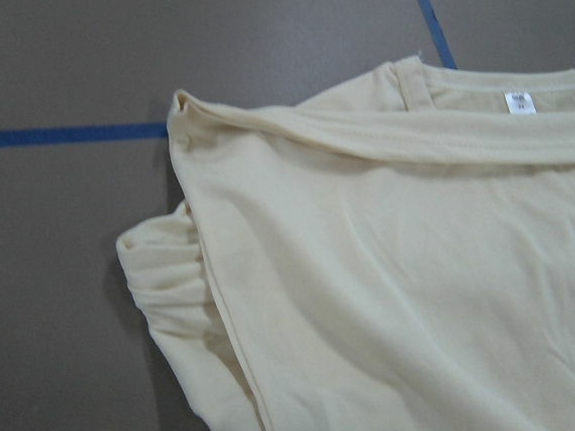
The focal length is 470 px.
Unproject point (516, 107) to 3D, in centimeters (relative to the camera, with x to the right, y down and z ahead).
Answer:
(15.3, -7.2, 31.7)

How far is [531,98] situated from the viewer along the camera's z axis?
1.058 feet

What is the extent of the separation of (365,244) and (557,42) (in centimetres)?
23.6

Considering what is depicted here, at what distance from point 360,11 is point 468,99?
94 mm

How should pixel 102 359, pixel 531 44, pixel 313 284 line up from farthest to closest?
pixel 531 44 → pixel 313 284 → pixel 102 359

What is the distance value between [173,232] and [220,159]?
48mm

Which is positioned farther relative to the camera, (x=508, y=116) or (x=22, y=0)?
(x=508, y=116)

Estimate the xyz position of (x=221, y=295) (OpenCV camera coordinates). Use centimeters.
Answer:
(-3.1, 3.8, 22.0)

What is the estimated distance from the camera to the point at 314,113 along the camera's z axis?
0.900 feet

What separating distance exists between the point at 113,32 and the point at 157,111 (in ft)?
0.194

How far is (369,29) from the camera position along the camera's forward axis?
12.44 inches

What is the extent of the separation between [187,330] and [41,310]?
0.066 metres

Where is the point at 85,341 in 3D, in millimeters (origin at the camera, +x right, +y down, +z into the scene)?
(-91, 57, 208)

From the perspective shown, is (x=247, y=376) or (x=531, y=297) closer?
(x=247, y=376)

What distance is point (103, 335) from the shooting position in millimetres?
211

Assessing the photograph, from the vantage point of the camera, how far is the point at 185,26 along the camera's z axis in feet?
0.936

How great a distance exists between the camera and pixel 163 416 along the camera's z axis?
0.666ft

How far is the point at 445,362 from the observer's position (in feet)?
0.762

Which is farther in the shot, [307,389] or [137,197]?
[137,197]

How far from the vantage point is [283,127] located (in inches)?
10.47

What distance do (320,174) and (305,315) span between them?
0.081 m

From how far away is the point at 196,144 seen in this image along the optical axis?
0.822ft

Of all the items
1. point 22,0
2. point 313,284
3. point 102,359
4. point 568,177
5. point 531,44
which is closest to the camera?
point 102,359
